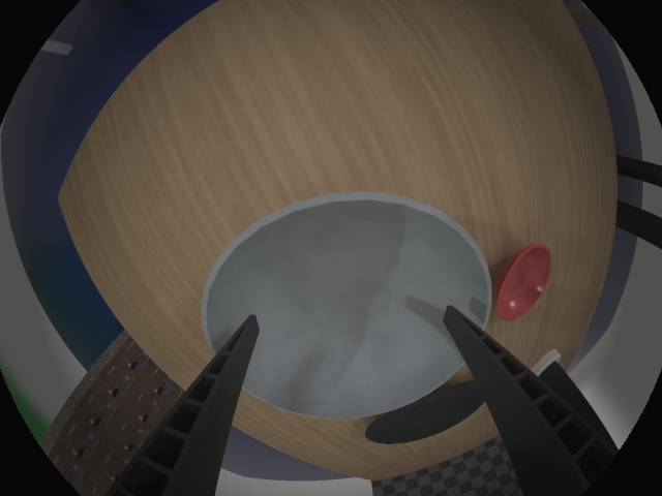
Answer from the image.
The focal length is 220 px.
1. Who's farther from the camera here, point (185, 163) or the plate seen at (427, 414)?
the plate seen at (427, 414)
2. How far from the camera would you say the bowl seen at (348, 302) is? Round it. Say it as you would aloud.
fifteen centimetres
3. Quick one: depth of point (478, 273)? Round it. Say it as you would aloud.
ten centimetres
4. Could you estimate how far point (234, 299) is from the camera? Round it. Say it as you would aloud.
twelve centimetres
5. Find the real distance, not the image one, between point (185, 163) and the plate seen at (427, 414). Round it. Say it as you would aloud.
forty-one centimetres
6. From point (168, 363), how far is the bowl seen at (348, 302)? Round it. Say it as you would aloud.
twenty-four centimetres
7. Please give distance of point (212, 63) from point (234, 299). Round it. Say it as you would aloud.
sixteen centimetres
